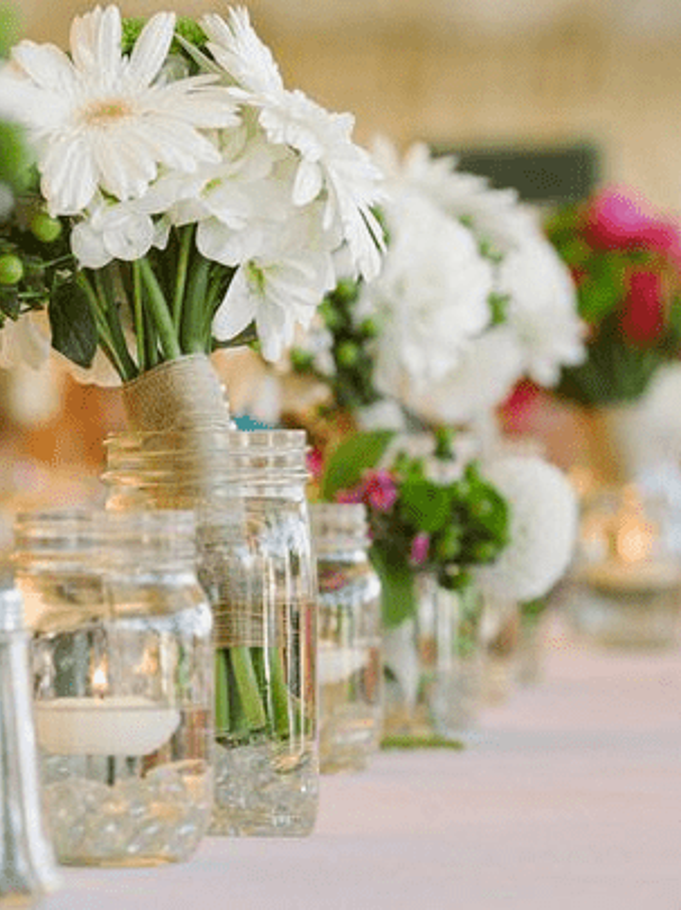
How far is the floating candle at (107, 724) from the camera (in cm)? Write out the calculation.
Edge pixels: (34, 724), (179, 725)
Physical span ≈ 5.3 cm
Span in the image = √((179 − 34)² + (725 − 724)²) = 145 px
Focal length ≈ 3480 px
Depth = focal length × physical span ÷ span in the image = 3480 × 5.3 ÷ 145 = 127.2 cm
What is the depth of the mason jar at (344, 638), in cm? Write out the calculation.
Edge pixels: (341, 503), (351, 772)
Physical span ≈ 12.6 cm
Span in the image = √((351 − 341)² + (772 − 503)²) = 269 px
Depth = focal length × physical span ÷ span in the image = 3480 × 12.6 ÷ 269 = 163.0 cm
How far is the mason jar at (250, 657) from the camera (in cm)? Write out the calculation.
Edge pixels: (202, 433), (233, 835)
Physical span ≈ 16.6 cm
Span in the image = √((233 − 202)² + (835 − 433)²) = 403 px
Depth = focal length × physical span ÷ span in the image = 3480 × 16.6 ÷ 403 = 143.3 cm
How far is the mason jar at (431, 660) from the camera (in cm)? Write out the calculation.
Edge pixels: (430, 572), (427, 747)
Physical span ≈ 9.2 cm
Span in the image = √((430 − 427)² + (747 − 572)²) = 175 px
Depth = focal length × physical span ÷ span in the image = 3480 × 9.2 ÷ 175 = 182.9 cm
